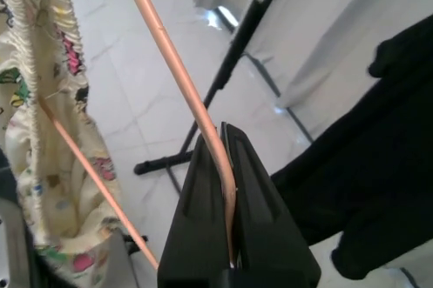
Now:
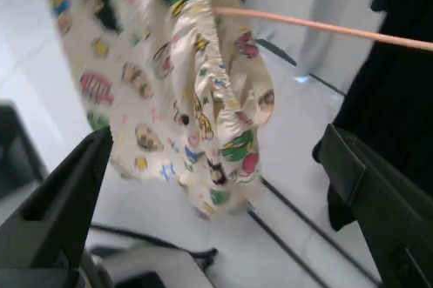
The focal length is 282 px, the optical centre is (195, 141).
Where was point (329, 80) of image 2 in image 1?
[303, 120]
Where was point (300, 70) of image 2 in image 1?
[281, 101]
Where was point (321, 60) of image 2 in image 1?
[302, 99]
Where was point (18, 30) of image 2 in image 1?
out of view
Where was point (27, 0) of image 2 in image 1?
out of view
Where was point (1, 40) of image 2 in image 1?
out of view
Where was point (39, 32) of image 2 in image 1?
out of view
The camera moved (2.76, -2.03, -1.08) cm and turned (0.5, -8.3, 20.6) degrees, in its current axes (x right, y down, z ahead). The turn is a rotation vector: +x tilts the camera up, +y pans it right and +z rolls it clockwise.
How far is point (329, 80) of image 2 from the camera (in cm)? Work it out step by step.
Same point in image 1: (303, 120)
Lens distortion: small
Without the rotation = (303, 120) rotated by (-0.5, 8.3, -20.6) degrees = (337, 74)
Parallax in x = 337 − 329 = 8 px, too small to triangulate
Depth by eye ≈ 155.6 cm
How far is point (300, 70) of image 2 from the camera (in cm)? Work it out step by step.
Same point in image 1: (281, 101)
Lens distortion: small
Without the rotation = (281, 101) rotated by (-0.5, 8.3, -20.6) degrees = (306, 65)
Parallax in x = 306 − 300 = 6 px, too small to triangulate
Depth by eye ≈ 160.8 cm
